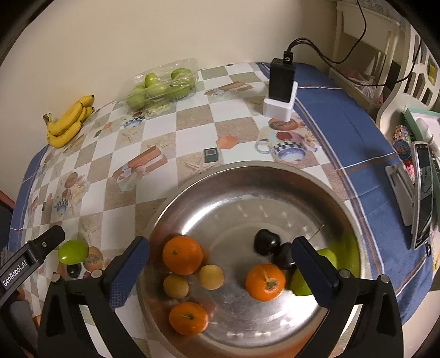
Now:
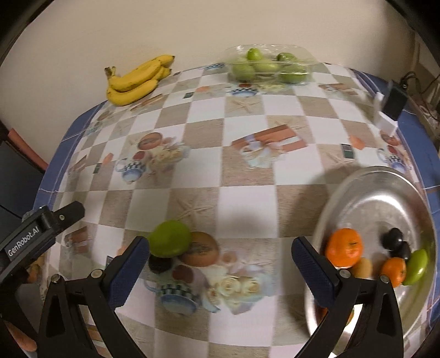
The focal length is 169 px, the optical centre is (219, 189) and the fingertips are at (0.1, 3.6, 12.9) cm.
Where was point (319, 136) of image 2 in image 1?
[181, 149]
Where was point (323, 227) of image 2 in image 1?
[147, 238]
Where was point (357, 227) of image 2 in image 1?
[209, 233]
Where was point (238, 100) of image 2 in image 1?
[126, 132]
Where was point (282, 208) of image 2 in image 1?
[138, 222]
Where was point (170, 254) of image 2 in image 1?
[73, 262]
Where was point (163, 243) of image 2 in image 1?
[65, 254]
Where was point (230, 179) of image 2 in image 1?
[109, 204]
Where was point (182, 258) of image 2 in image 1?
[86, 266]
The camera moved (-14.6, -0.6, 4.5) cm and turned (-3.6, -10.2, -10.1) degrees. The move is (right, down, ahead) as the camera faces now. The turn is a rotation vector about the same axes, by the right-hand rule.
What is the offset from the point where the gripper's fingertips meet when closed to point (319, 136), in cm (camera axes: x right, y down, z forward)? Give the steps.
In image 1: (181, 149)
Lens distortion: too large to triangulate
Depth: about 20.9 cm
Right of the camera: about 14.8 cm
Down from the camera: about -7.8 cm
From the fingertips = (right, down, depth) - fingertips = (14.8, -7.8, 20.9) - (0.1, 3.6, 12.9) = (14.7, -11.4, 8.0) cm
Between the fingers? no
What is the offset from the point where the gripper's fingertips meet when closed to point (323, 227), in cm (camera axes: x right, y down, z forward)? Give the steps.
In image 1: (147, 238)
Lens distortion: too large to triangulate
Depth: about 13.0 cm
Right of the camera: about 9.5 cm
Down from the camera: about 3.4 cm
From the fingertips = (right, down, depth) - fingertips = (9.5, 3.4, 13.0) - (0.1, 3.6, 12.9) = (9.4, -0.2, 0.1) cm
Between the fingers? no
